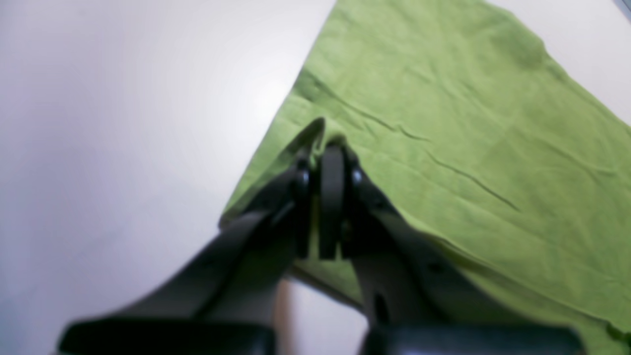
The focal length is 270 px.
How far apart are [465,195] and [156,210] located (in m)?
0.228

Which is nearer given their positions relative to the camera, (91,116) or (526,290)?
(91,116)

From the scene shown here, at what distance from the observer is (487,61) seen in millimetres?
270

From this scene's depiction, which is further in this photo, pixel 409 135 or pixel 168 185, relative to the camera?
pixel 409 135

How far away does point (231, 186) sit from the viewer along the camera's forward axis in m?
0.166

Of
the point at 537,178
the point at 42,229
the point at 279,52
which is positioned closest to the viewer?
the point at 42,229

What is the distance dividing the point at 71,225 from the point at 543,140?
1.285ft

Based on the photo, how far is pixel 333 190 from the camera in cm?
9.6

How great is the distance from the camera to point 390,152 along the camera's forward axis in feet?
0.692

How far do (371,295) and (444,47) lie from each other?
0.254 m

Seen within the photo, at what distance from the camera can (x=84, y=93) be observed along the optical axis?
148 mm

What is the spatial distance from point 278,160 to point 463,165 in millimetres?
160

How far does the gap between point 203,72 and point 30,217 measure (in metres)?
0.120

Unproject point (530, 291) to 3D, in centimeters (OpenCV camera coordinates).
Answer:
(18.4, 9.7, 23.2)

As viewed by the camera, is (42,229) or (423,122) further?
(423,122)

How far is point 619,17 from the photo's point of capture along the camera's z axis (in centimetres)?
36.3

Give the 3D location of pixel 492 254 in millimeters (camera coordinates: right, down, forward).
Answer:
(145, 62, 225)

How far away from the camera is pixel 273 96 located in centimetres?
18.3

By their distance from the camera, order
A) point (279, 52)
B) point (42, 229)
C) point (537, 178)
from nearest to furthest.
point (42, 229) < point (279, 52) < point (537, 178)

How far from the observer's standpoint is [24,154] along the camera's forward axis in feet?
0.448

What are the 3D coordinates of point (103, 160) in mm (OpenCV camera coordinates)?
(-121, -11, 147)

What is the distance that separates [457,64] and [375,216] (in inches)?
9.53

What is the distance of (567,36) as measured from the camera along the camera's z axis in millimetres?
323
